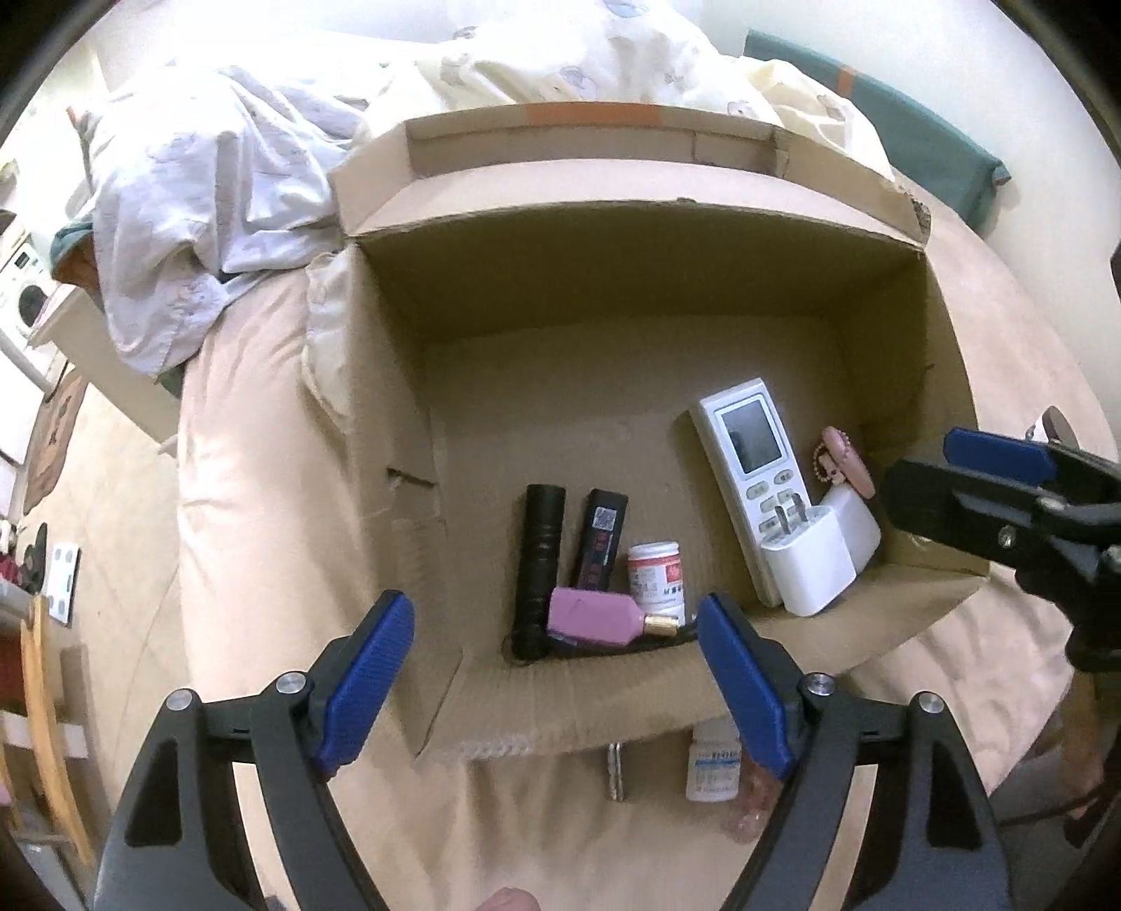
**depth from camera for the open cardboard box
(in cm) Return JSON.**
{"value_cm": 19.0}

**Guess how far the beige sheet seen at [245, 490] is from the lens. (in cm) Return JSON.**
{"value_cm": 24.7}

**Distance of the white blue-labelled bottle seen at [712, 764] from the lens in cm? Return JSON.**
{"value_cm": 16.6}

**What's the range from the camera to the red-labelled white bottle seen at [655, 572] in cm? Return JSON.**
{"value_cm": 19.9}

